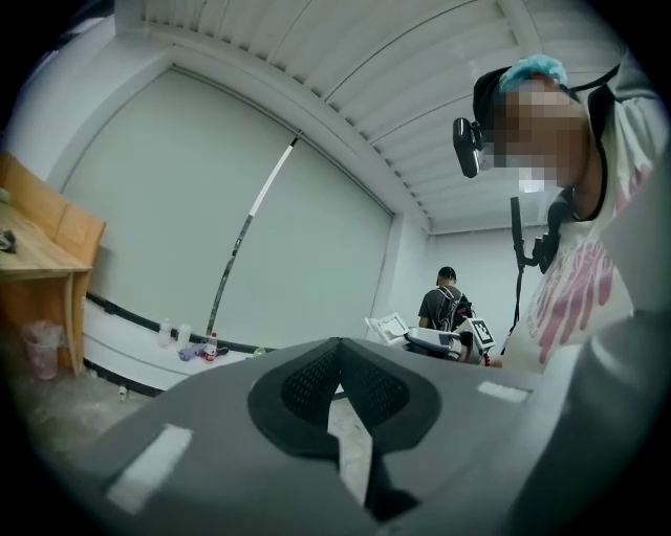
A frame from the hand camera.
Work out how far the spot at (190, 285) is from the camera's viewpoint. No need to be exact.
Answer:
I'd estimate 88 centimetres.
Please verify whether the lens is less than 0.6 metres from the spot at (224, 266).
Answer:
no
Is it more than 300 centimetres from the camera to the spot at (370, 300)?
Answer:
no
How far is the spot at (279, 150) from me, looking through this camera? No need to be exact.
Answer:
Approximately 125 centimetres.
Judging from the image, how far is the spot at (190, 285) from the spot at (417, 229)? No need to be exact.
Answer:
I'd say 304 centimetres.
